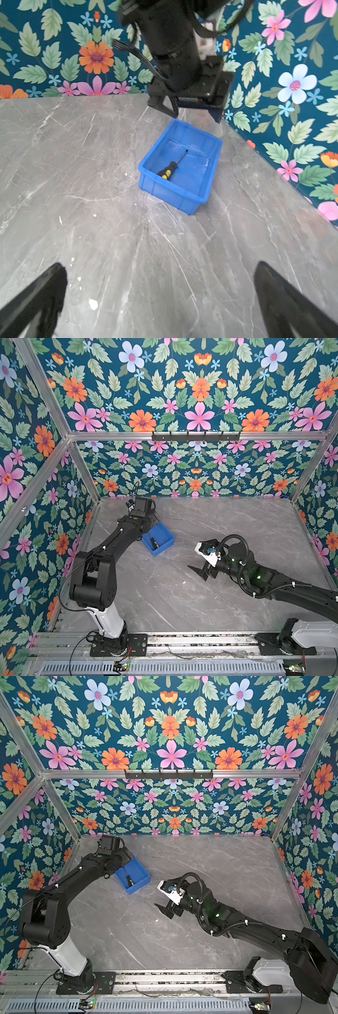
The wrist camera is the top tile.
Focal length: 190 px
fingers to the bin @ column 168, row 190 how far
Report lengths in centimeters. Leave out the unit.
25.0
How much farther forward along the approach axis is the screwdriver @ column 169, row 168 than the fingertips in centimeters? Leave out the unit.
30.5
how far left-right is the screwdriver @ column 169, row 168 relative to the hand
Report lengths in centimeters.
3.6 right
